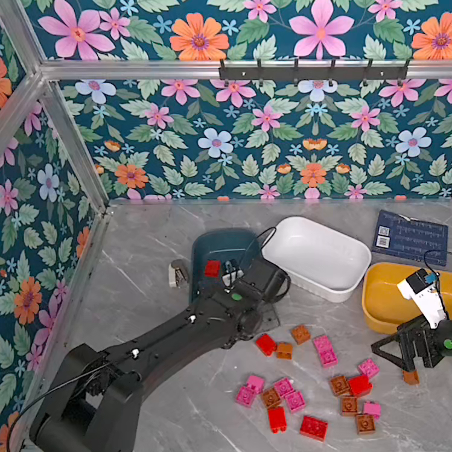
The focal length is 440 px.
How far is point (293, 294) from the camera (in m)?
1.03
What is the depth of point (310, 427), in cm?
83.8
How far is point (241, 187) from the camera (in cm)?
122.2
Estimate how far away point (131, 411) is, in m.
0.45
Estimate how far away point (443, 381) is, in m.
0.91
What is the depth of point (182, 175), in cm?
118.8
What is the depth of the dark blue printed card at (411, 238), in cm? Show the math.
Opposite edges: (375, 230), (447, 247)
Real size ≈ 18.1 cm
Size in the image = sqrt((447 - 375)^2 + (247 - 230)^2) = 74 px
Distance = focal length * real size / size in the image = 440 * 18.1 / 74 = 107.6 cm
